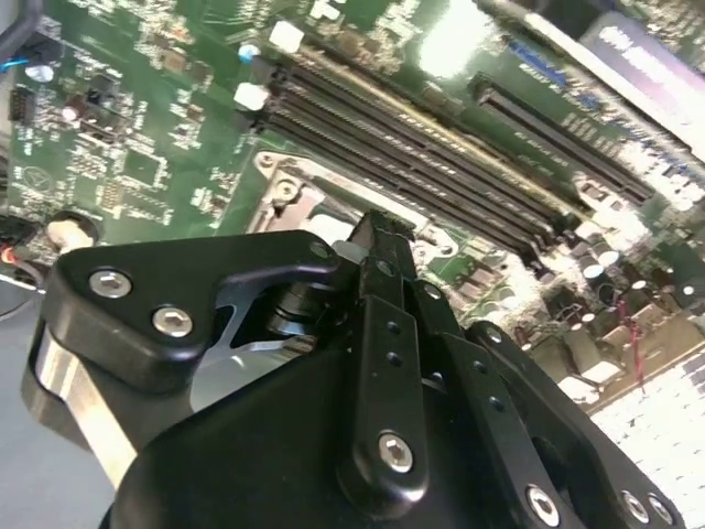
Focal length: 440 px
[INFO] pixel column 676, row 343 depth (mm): 209
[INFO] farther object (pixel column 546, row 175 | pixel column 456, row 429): pixel column 546, row 175
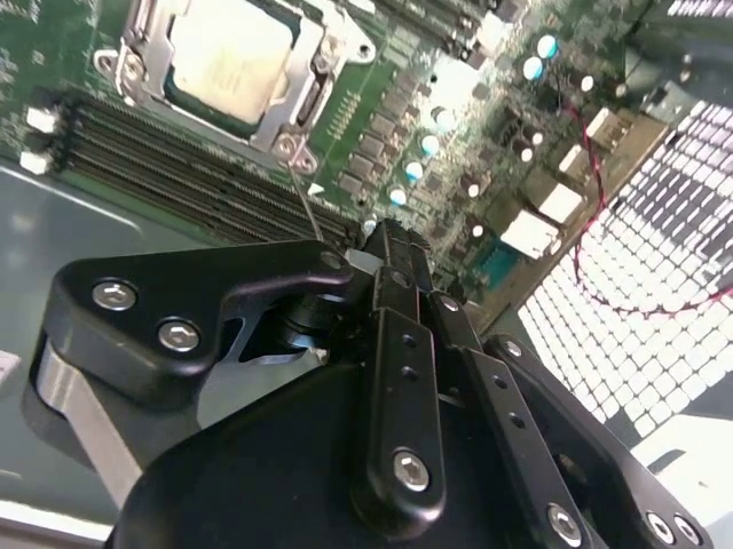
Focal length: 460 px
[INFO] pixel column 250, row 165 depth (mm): 215
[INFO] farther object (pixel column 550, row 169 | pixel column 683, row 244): pixel column 550, row 169
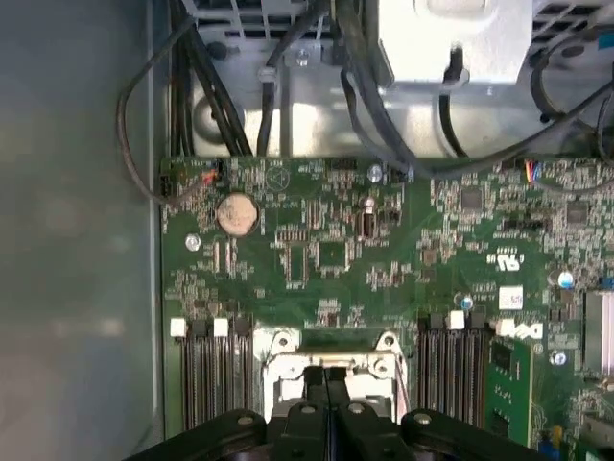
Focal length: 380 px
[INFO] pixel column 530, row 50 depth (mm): 210
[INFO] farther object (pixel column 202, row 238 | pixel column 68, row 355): pixel column 202, row 238
